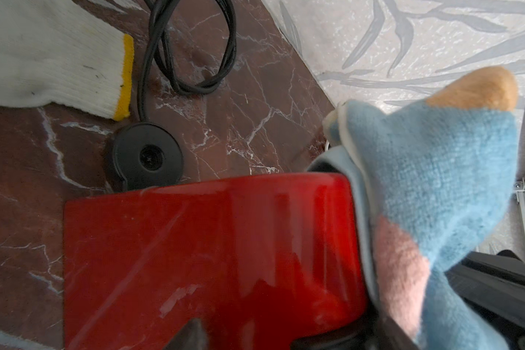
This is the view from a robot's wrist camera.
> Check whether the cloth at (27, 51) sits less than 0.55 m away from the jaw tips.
Yes
